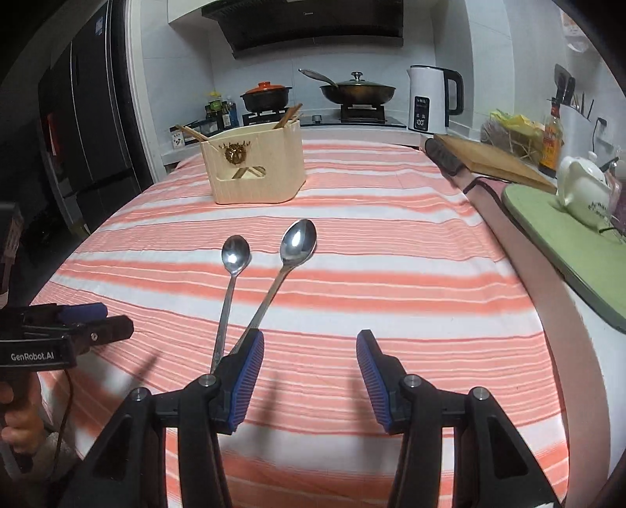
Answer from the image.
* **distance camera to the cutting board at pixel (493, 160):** 329 mm
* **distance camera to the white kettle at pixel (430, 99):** 537 mm
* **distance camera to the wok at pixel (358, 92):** 717 mm
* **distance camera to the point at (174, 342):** 192 mm
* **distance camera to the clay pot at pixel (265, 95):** 830 mm
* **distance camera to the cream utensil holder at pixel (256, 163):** 350 mm
